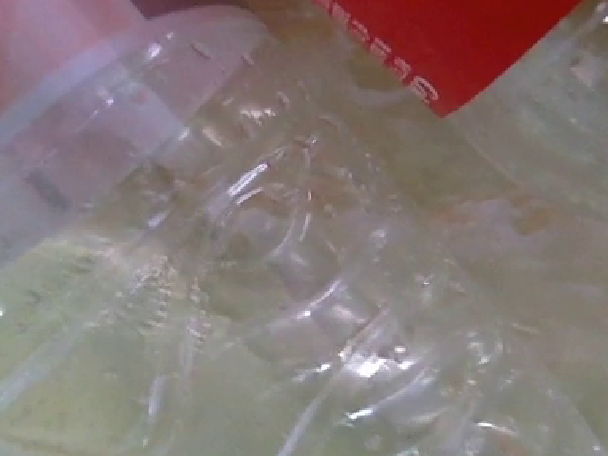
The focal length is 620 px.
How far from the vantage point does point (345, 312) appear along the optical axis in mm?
120

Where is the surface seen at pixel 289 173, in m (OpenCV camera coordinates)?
(-0.002, -0.010, 0.114)

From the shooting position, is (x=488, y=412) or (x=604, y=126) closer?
(x=604, y=126)

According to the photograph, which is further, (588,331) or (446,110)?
(588,331)

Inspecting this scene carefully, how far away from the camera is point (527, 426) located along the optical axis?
12.5 centimetres

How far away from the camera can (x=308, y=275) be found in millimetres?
119

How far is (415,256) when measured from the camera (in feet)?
0.386

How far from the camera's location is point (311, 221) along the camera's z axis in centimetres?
11.7

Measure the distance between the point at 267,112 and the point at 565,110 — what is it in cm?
5.2

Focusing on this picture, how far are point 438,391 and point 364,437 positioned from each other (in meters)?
0.018

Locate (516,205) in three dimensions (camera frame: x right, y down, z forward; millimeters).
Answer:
(39, -4, 111)

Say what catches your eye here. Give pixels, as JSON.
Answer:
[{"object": "crumpled clear bottle", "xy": [346, 426]}]

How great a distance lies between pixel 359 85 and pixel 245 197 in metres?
0.028

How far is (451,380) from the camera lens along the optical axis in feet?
0.405

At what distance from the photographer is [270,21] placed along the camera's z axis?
0.360 ft

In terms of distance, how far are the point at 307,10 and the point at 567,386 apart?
8.9 cm

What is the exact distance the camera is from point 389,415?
12.5cm

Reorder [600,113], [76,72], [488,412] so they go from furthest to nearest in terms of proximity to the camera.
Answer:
[488,412], [600,113], [76,72]
